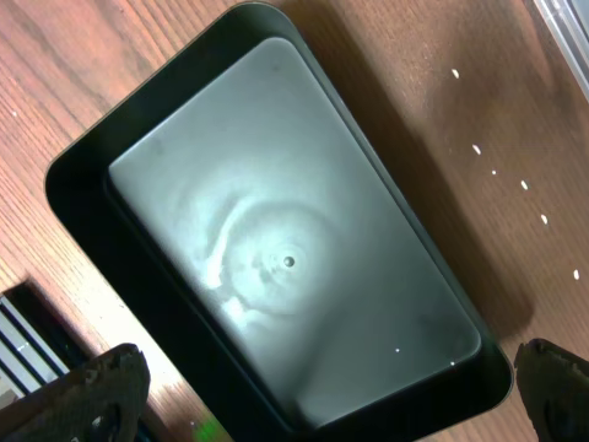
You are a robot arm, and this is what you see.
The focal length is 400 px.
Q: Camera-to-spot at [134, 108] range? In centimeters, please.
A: 24.0 centimetres
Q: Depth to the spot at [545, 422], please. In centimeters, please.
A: 7.7 centimetres
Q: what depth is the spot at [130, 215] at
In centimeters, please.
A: 29.5 centimetres
